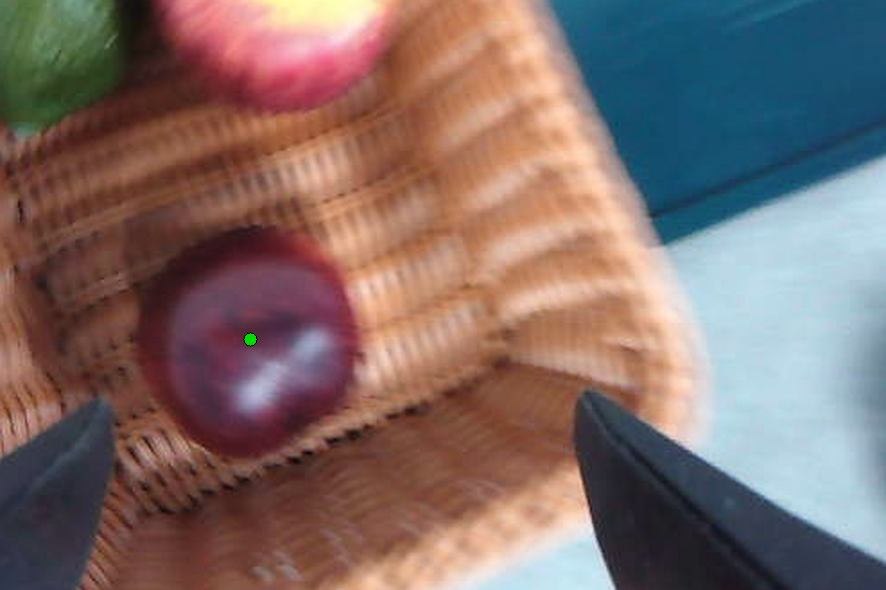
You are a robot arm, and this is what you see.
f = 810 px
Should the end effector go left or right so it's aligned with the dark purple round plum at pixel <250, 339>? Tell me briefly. Left for the dark purple round plum at pixel <250, 339>.
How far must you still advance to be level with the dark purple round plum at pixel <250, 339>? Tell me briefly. Estimated 72 mm.
